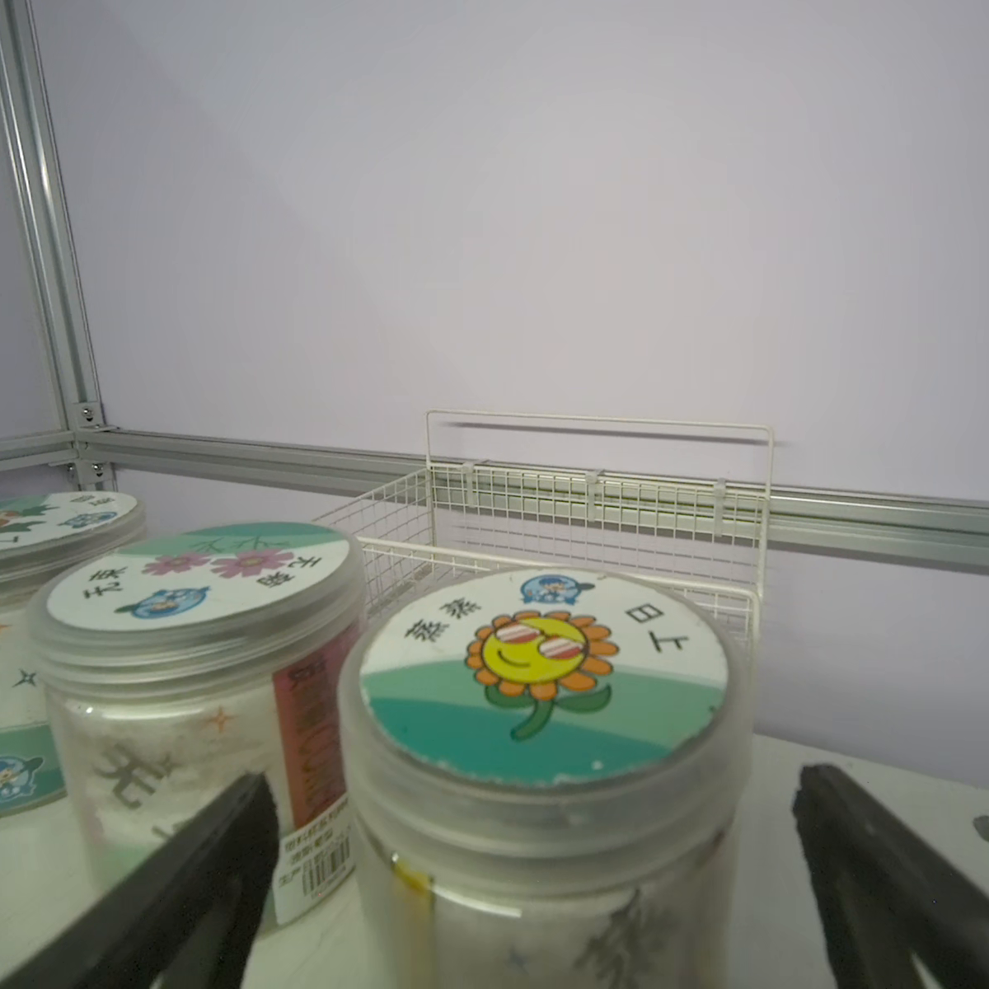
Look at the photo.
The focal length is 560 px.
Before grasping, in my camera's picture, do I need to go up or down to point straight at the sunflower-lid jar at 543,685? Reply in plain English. Aiming the end effector at the sunflower-lid jar at 543,685 requires, in the camera image, a move up.
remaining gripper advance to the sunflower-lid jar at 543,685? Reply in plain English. Along the tool axis, the sunflower-lid jar at 543,685 sits beyond the tool tip by 1.4 centimetres.
